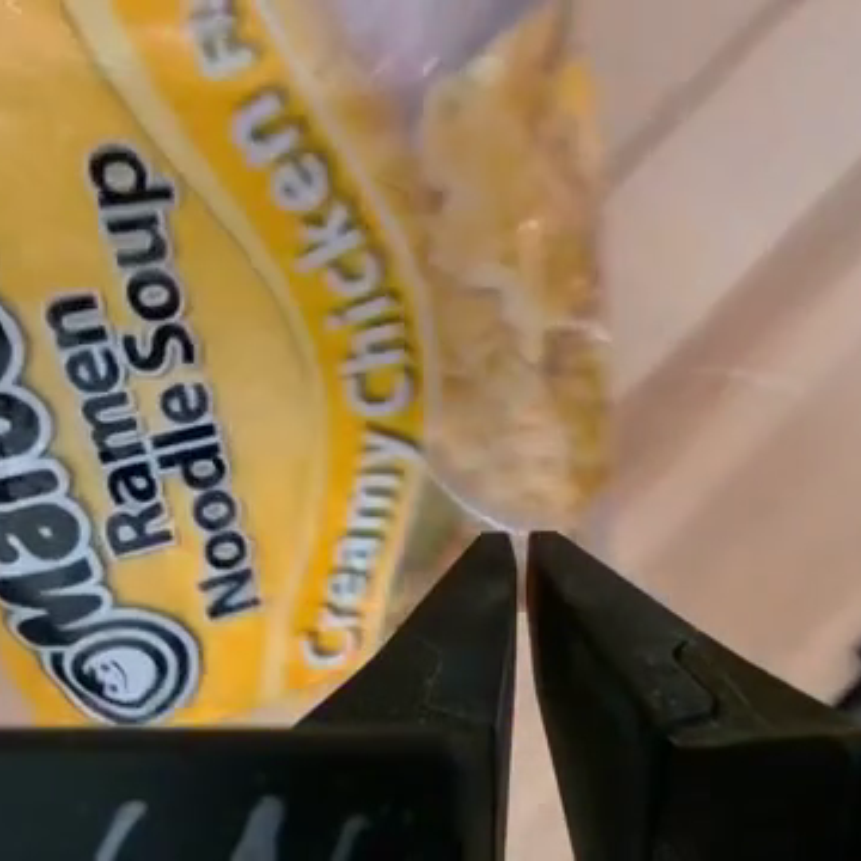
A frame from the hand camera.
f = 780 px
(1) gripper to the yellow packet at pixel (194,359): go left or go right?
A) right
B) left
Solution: B
